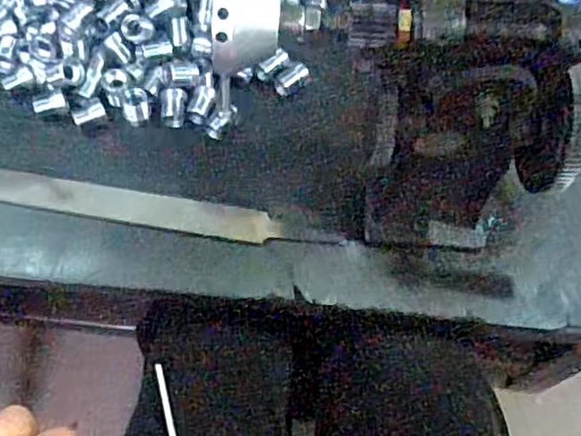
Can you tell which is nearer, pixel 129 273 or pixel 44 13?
pixel 129 273

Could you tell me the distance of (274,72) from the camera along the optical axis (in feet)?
1.572

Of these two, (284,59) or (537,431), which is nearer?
(284,59)

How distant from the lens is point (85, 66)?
1.485ft

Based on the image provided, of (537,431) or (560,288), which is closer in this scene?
(560,288)

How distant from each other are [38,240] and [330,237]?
0.199 meters

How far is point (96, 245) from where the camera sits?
1.366 feet

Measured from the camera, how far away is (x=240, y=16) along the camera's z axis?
0.925 ft

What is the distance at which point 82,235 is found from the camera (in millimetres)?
416

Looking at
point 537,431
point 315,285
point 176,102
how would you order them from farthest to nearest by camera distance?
1. point 537,431
2. point 176,102
3. point 315,285

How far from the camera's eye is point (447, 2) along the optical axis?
1.654ft

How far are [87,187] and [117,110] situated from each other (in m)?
0.066

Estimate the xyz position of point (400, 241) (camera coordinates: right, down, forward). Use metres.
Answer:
(0.075, 0.016, 0.433)

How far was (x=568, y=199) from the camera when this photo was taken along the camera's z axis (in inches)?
16.88

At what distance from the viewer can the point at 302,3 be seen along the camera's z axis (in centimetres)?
51.0

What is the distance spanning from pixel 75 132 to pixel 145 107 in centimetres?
5.4

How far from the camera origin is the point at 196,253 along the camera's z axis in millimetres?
421

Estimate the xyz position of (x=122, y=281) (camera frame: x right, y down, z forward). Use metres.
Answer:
(-0.113, 0.043, 0.413)

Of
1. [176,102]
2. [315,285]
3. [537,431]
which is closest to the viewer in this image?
[315,285]

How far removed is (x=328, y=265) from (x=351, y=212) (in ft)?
0.138

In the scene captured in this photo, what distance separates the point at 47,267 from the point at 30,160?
0.273 feet

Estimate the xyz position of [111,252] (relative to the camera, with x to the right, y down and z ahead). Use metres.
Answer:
(-0.121, 0.023, 0.416)

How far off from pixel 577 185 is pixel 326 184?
16.7cm
